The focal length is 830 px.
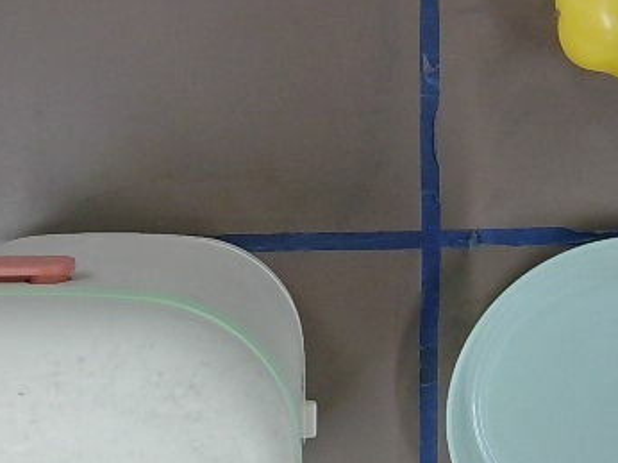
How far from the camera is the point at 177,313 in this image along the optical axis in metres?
0.29

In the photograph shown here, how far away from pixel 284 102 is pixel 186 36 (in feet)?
0.20

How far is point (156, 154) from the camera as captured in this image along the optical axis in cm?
44.7

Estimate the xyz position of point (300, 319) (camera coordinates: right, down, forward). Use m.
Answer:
(-0.004, 0.049, 0.462)

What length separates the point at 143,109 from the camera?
44.3 centimetres

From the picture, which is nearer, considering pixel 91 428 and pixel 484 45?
pixel 91 428

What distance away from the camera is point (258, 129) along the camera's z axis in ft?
1.45

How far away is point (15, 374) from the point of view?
28.0 cm

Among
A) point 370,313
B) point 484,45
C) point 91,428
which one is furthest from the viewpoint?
point 370,313

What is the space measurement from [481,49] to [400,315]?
149 mm

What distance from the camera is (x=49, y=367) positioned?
0.918ft

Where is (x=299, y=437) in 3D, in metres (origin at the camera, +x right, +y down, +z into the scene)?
(-0.004, 0.078, 0.314)

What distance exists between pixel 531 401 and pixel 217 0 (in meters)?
0.27

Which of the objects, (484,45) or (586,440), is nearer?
(484,45)

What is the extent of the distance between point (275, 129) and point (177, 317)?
6.84 inches

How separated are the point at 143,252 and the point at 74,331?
102 millimetres

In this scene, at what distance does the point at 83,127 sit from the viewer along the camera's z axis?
1.463 feet

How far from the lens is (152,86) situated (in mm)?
440

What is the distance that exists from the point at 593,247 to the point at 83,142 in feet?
0.90

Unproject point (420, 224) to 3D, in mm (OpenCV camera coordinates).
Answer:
(61, -4, 448)

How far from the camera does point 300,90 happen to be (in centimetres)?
43.7

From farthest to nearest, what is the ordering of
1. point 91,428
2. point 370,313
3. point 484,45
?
point 370,313
point 484,45
point 91,428
